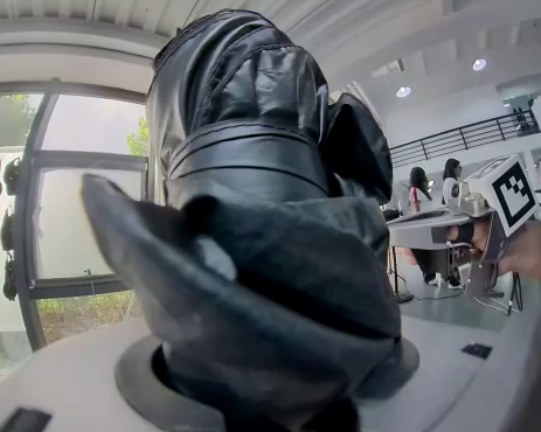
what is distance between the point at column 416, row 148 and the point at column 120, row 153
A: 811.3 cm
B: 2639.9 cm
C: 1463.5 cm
A
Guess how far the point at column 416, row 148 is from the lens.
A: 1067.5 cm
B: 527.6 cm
B
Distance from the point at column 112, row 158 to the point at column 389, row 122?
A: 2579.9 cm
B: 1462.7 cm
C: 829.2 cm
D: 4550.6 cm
C
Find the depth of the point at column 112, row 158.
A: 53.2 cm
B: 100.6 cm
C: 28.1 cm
B
